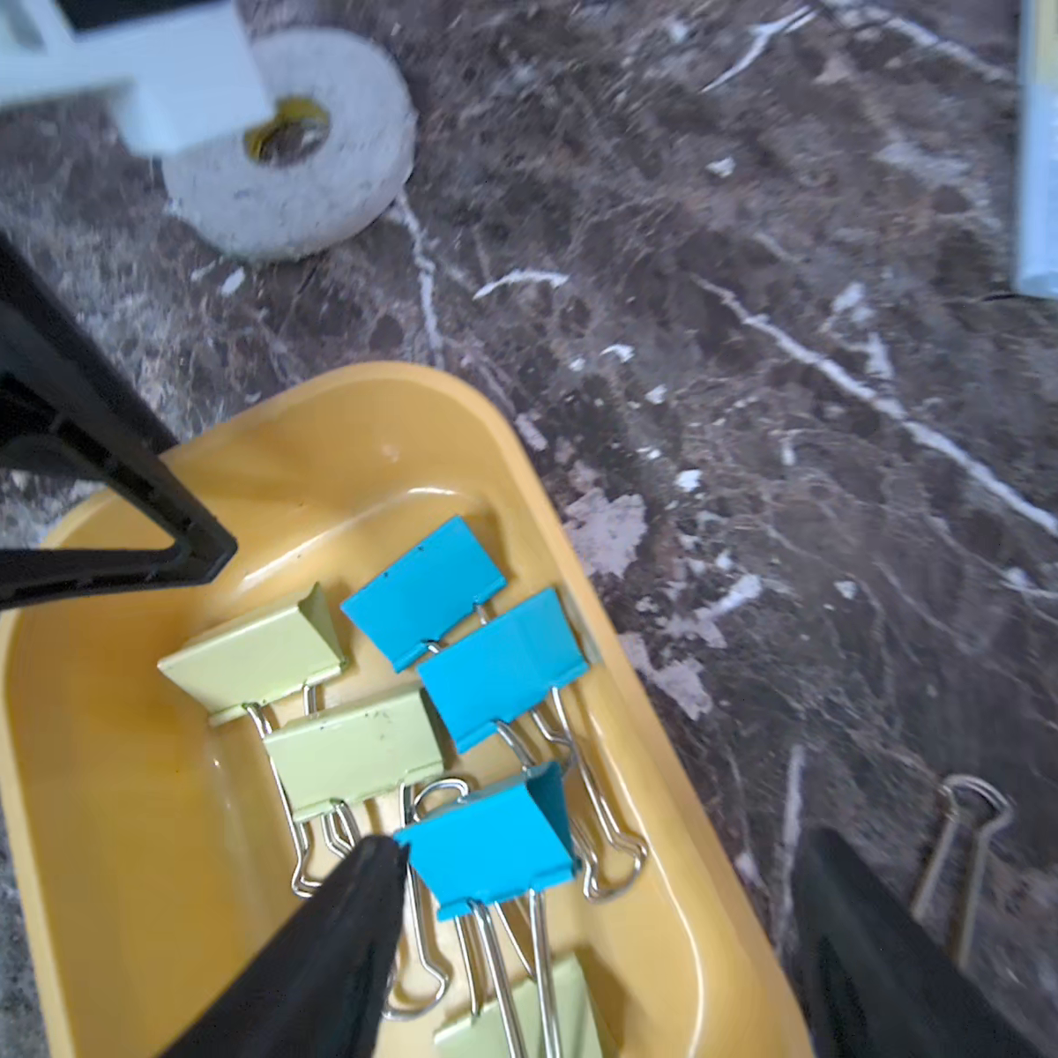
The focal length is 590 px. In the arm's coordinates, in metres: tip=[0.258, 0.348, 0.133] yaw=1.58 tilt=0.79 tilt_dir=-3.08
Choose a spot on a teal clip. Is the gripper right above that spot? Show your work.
Teal clip: pixel (490, 847)
Where the gripper would land: (609, 802)
Offset right in the image ~ -0.035 m
Offset up in the image ~ -0.011 m
Image right, in the arm's axes = (cos(yaw), sin(yaw)) = (cos(1.58), sin(1.58)) = (-0.009, 1.000)
Image up, in the arm's axes = (-sin(yaw), cos(yaw)) = (-1.000, -0.009)
Move = offset right * image right + offset up * image up = -0.035 * (-0.009, 1.000) + (-0.011) * (-1.000, -0.009) = (0.011, -0.035) m
Goal = tip + move = (0.258, 0.348) + (0.011, -0.035) = (0.269, 0.313) m
Length of the move = sqrt(0.011**2 + (-0.035)**2) = 0.037 m
Lined up (within 0.02 m)? 0.037 >= 0.02, so no
